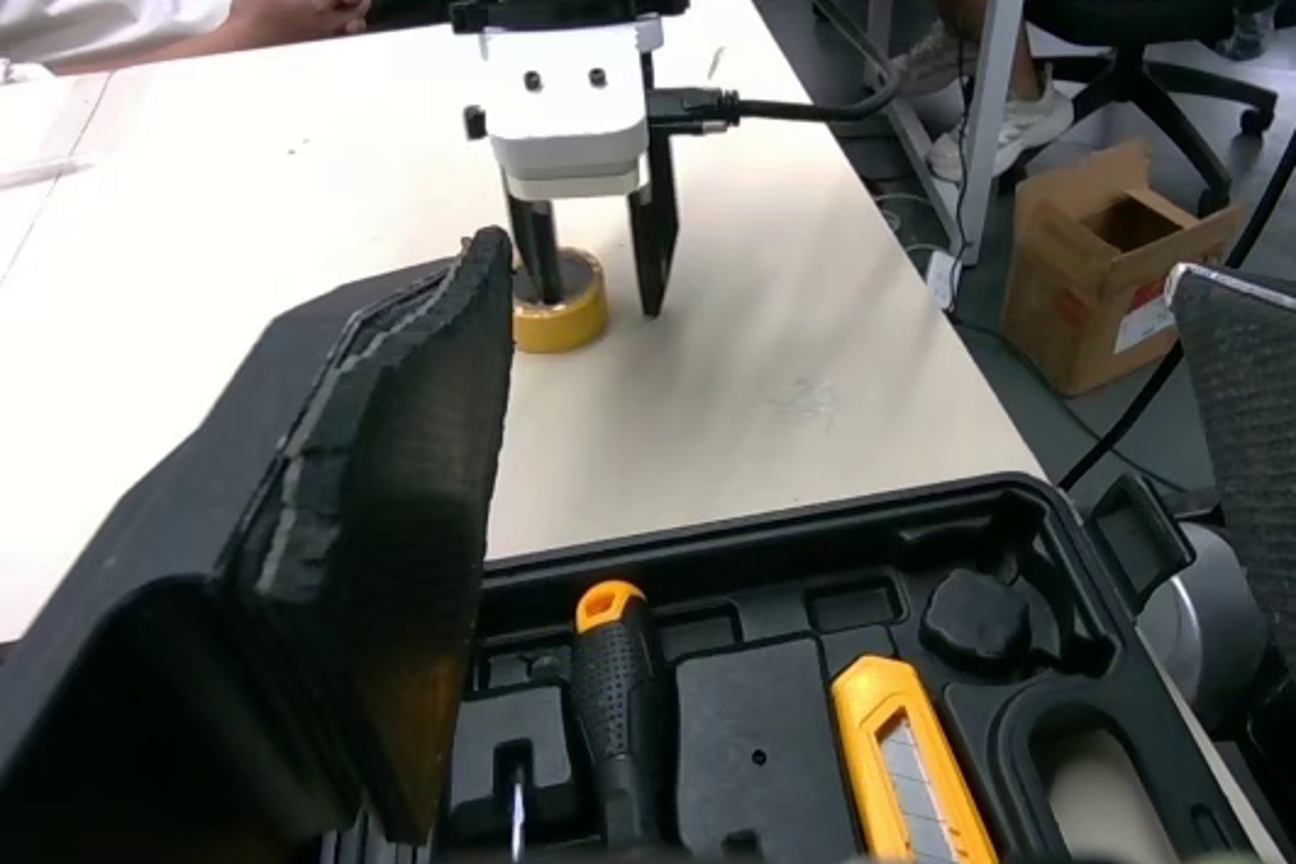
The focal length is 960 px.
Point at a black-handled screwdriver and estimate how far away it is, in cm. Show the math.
Location: (621, 684)
Edge pixels: (581, 725), (669, 707)
Span in the image = √((669 - 581)² + (725 - 707)²) = 90 px
Physical span ≈ 2.4 cm
Distance from the camera = focal length · physical span / span in the image = 960 · 2.4 / 90 = 25.6 cm
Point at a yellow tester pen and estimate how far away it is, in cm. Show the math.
Location: (914, 799)
Edge pixels: (856, 797), (953, 757)
Span in the image = √((953 - 856)² + (797 - 757)²) = 105 px
Physical span ≈ 2.7 cm
Distance from the camera = focal length · physical span / span in the image = 960 · 2.7 / 105 = 24.7 cm
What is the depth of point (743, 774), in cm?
24.2
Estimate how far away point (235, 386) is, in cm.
6.4
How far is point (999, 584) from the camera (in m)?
0.282
